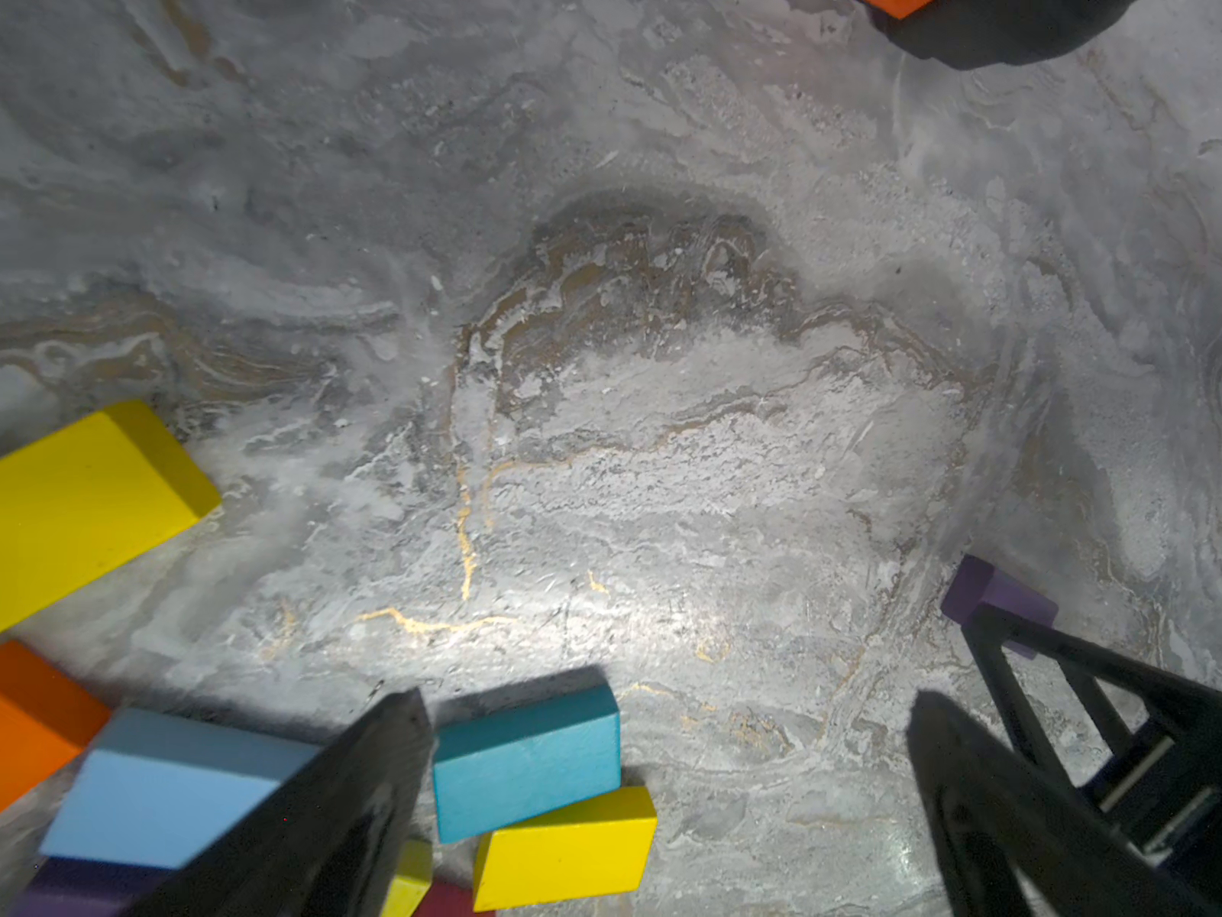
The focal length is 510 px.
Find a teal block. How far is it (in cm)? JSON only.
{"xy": [529, 761], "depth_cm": 16.7}
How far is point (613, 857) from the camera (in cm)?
18.9
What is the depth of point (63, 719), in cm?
12.4
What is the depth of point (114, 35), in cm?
11.2
